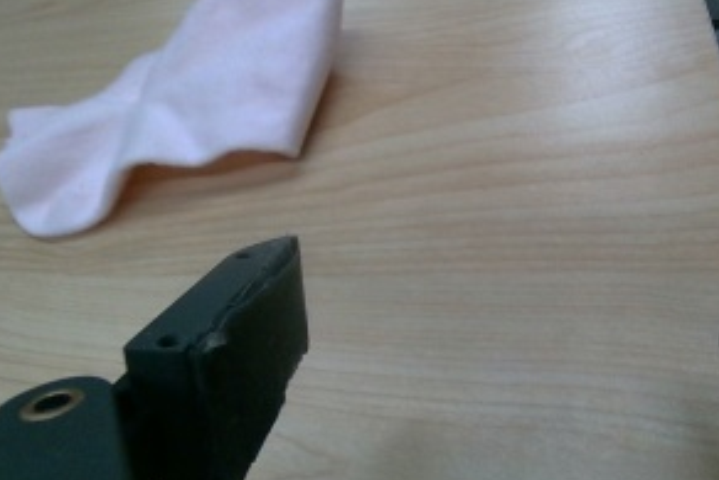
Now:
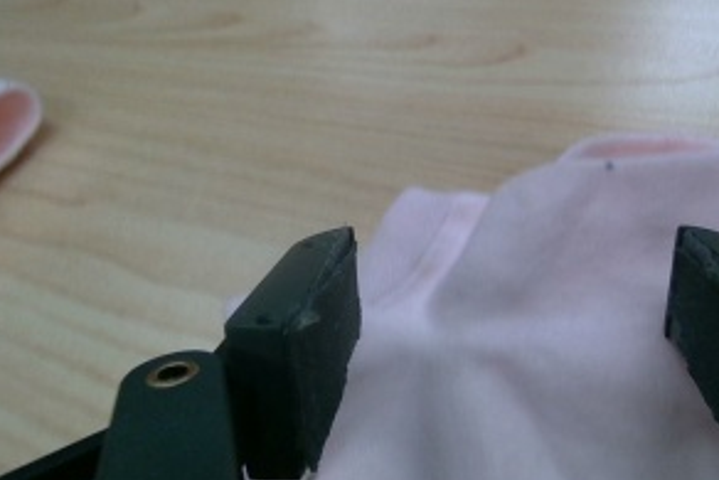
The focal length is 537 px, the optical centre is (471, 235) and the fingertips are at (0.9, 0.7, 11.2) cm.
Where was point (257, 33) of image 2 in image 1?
[66, 8]
